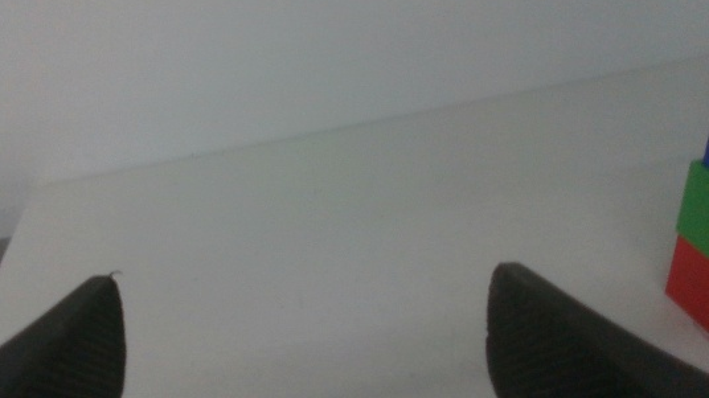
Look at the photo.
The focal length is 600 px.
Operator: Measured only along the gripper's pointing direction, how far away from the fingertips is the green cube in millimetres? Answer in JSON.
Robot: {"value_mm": 204}
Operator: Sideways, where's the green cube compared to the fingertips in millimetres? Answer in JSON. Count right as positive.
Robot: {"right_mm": 228}
